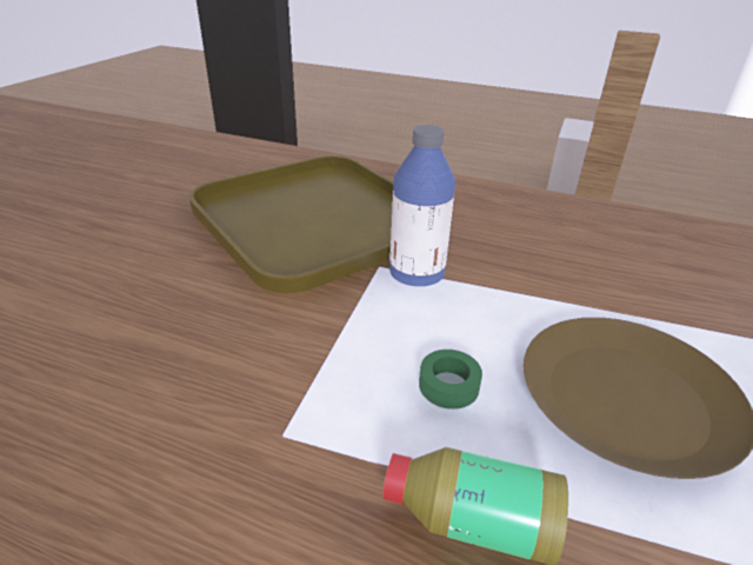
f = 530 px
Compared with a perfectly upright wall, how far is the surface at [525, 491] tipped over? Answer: 79 degrees
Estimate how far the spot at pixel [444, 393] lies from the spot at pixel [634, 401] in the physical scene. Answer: 6.4 inches
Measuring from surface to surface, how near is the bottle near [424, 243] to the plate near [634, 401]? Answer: 5.2 inches
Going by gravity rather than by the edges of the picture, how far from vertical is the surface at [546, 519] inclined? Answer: 51 degrees
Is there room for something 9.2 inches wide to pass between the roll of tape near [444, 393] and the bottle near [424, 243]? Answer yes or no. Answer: no
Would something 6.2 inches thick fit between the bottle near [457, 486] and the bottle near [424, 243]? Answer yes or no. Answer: yes
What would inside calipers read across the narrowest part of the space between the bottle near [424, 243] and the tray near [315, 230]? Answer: 0.2 inches
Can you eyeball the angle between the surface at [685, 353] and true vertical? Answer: 56 degrees
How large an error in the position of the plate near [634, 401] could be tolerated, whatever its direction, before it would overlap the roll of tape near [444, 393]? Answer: 1.4 inches
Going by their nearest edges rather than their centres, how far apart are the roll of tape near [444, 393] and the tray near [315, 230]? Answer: 6.5 inches
